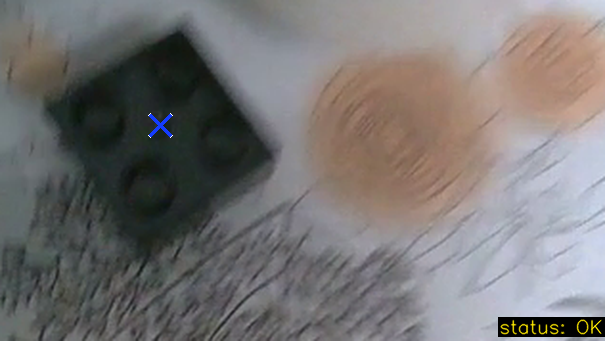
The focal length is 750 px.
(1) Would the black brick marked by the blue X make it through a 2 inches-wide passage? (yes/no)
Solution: yes
